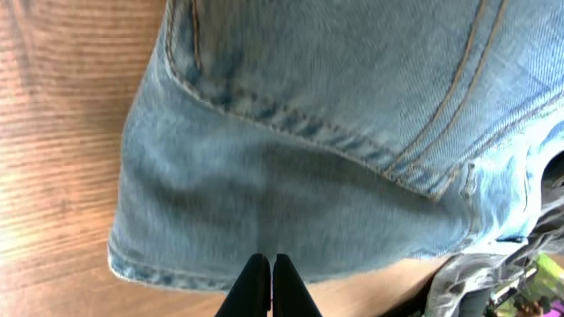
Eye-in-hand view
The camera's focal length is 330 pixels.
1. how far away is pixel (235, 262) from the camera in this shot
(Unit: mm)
Roughly 128 mm.
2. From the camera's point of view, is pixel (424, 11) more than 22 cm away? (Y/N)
N
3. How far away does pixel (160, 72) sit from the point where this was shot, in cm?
Approximately 8.7 cm.
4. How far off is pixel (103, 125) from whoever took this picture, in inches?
The depth is 3.7 in.
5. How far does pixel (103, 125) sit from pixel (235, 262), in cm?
Around 7.0 cm, point to point.
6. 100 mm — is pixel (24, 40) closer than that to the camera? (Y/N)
Y
